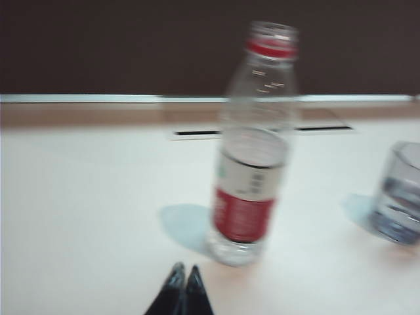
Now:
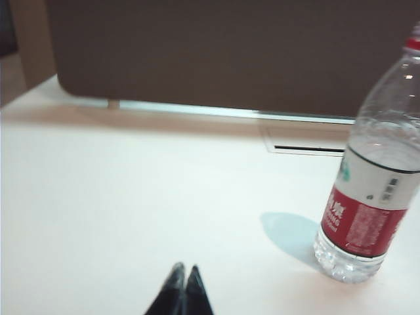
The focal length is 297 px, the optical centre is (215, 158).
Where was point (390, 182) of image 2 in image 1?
[254, 178]
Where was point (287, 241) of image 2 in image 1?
[184, 234]
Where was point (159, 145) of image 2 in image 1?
[46, 145]
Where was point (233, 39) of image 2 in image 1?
[120, 20]
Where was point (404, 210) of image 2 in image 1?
[273, 200]
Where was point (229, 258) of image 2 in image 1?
[124, 265]
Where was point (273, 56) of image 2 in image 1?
[166, 37]
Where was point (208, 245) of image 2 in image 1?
[101, 254]
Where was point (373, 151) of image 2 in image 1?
[238, 150]
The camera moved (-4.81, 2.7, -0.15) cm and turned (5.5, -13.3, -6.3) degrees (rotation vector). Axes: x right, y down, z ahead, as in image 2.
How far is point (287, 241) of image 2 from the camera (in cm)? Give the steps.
Match in image 1: (184, 234)
Lens distortion: small
Corrected for the turn = (184, 234) rotated by (-5.5, 13.3, 6.3) degrees = (243, 265)
Parallax in x = 243 − 287 = -44 px
Pixels from centre = 243 − 215 = 28 px
Depth = (focal length × move right − pixels from centre × move ahead) ÷ parallax = (297 × (-4.81) − 28 × (-0.15)) ÷ (-44) = (-1428.57 − (-4.2)) ÷ (-44) = -1424.37 ÷ (-44) = 32.4 cm
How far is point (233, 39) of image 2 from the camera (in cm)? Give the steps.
Match in image 1: (120, 20)
Lens distortion: small
Corrected for the turn = (120, 20) rotated by (-5.5, 13.3, 6.3) degrees = (207, 53)
Parallax in x = 207 − 233 = -26 px
Pixels from centre = 207 − 215 = -8 px
Depth = (focal length × move right − pixels from centre × move ahead) ÷ parallax = (297 × (-4.81) − (-8) × (-0.15)) ÷ (-26) = (-1428.57 − 1.2) ÷ (-26) = -1429.77 ÷ (-26) = 55.0 cm
